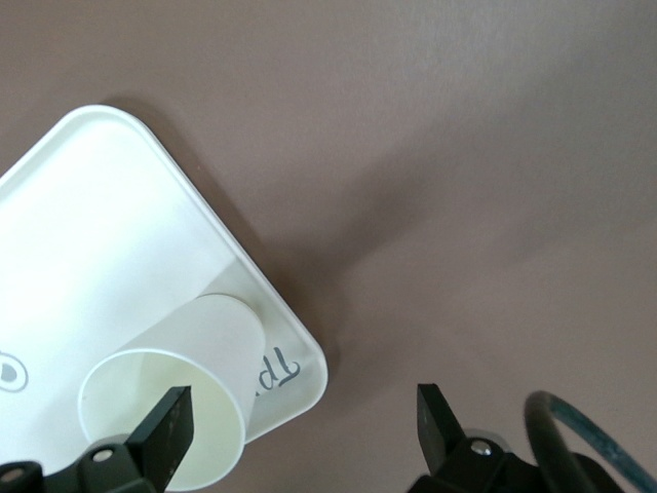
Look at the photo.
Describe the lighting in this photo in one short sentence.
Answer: The light is fairly soft, with blurry shadows falling across the brownish surface.
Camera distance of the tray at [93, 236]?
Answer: ~24.2 cm
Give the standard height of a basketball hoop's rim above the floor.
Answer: 10 feet (about 3.05 m)
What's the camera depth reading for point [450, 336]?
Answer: ~24.4 cm
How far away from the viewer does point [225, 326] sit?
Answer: ~20.7 cm
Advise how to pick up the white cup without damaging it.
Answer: Grip it gently by the rim or sides
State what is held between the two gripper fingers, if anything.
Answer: Nothing, the gripper is open
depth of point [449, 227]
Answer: ~22.5 cm
